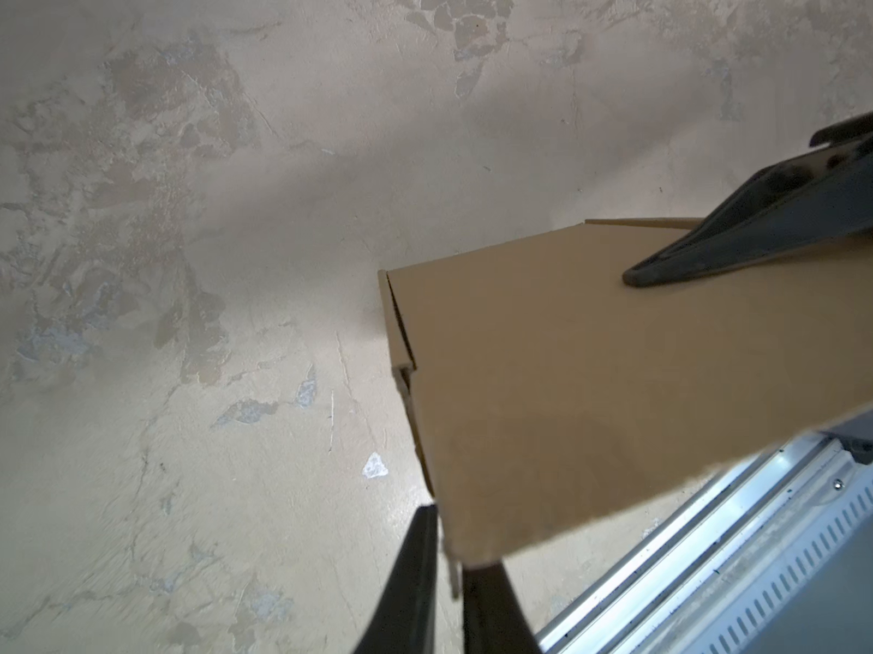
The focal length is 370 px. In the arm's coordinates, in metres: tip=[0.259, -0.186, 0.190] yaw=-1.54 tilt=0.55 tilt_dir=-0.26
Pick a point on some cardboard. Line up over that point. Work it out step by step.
Cardboard: at (584, 389)
Spot straight below the gripper: (402, 406)
Offset right in the image ≈ 0.027 m
Offset up in the image ≈ 0.035 m
Image right, in the arm's axes = (cos(yaw), sin(yaw)) = (cos(-1.54), sin(-1.54)) = (0.031, -1.000)
Image up, in the arm's axes = (-sin(yaw), cos(yaw)) = (1.000, 0.031)
Move = offset right × image right + offset up × image up = 0.027 × (0.031, -1.000) + 0.035 × (1.000, 0.031) = (0.036, -0.026) m
New position = tip + move = (0.259, -0.186) + (0.036, -0.026) = (0.295, -0.212) m
Distance to move = √(0.036² + (-0.026)²) = 0.044 m
Lined up already (within 0.02 m)? 0.044 ≥ 0.02, so no
